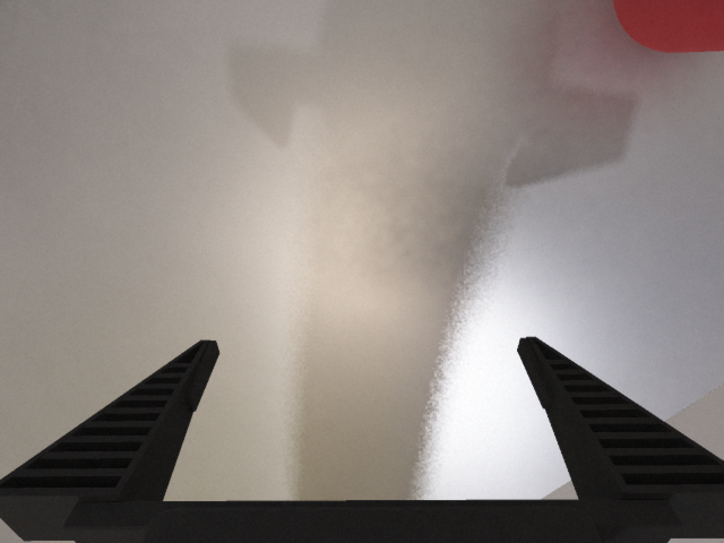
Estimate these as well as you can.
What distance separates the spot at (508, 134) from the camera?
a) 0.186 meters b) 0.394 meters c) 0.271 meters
a
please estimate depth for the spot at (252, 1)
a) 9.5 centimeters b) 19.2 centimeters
b
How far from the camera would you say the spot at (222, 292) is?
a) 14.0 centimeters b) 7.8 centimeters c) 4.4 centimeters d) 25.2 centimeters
d
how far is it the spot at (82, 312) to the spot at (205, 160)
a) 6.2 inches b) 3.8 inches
a
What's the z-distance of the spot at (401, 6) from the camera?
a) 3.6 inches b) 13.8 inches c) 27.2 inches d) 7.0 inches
d
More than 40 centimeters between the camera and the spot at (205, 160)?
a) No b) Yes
a
